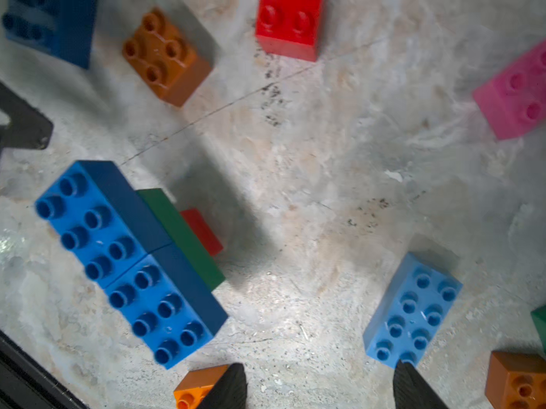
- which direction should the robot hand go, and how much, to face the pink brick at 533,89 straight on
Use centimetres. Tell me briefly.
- 10.9 cm to the right and 8.8 cm up, roughly.
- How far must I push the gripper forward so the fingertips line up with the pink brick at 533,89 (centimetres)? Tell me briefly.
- Looks like 8.4 cm.
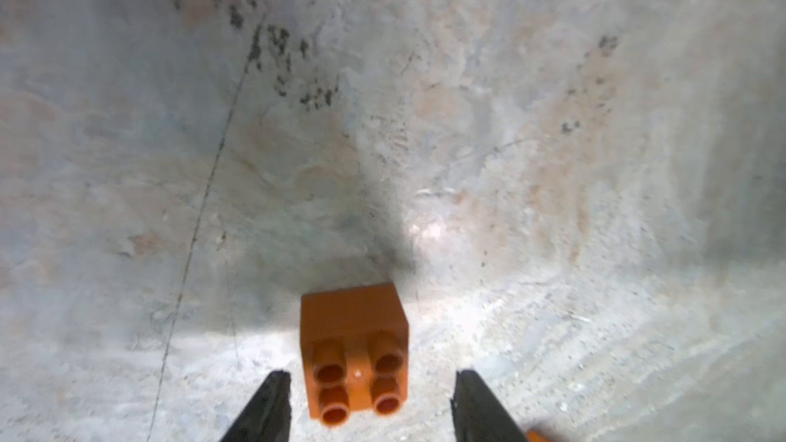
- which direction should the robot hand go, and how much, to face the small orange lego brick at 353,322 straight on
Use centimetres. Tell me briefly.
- 0.5 cm to the left and 1.4 cm up, roughly.
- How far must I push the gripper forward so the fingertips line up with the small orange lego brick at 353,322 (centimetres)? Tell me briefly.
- Looks like 0.8 cm.
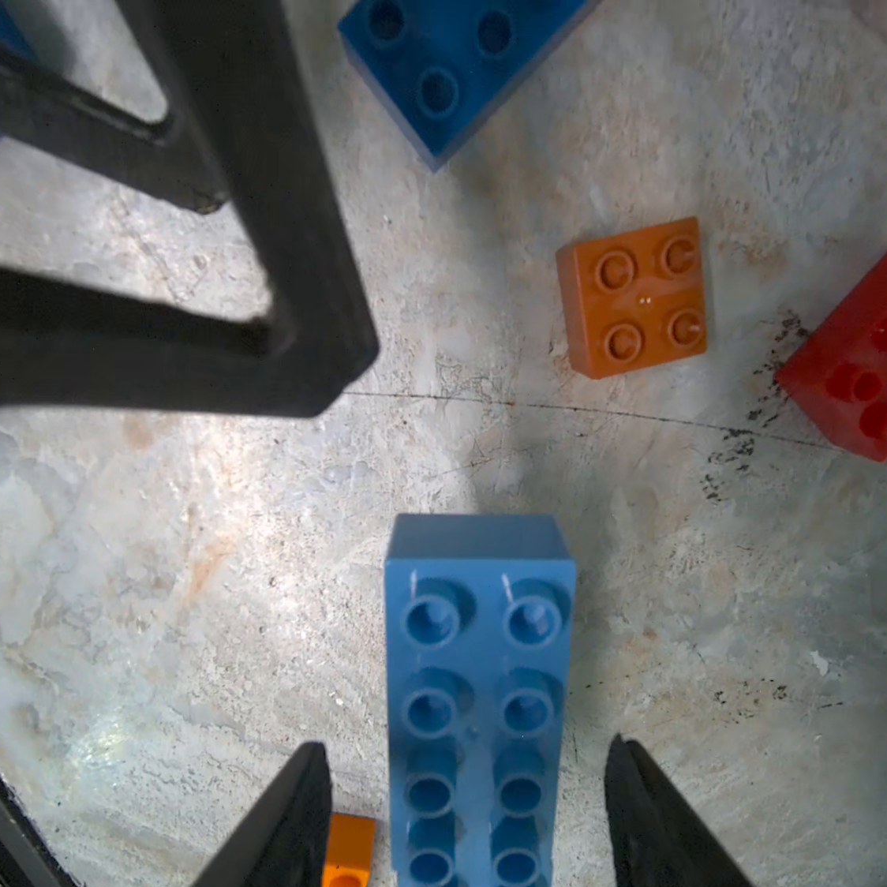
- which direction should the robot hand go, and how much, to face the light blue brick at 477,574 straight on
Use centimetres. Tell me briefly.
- 0.4 cm to the right and 2.7 cm up, roughly.
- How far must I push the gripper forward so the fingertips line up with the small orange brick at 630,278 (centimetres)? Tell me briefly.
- Looks like 7.0 cm.
